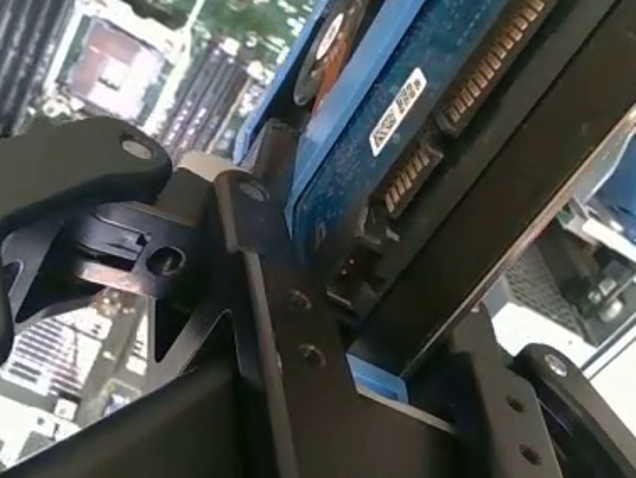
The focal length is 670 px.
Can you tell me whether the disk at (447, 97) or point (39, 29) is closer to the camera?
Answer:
disk at (447, 97)
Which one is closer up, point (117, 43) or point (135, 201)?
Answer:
point (135, 201)
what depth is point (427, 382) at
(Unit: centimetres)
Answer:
11
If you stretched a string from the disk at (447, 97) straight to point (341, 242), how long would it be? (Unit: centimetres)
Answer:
3
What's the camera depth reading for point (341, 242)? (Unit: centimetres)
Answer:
10
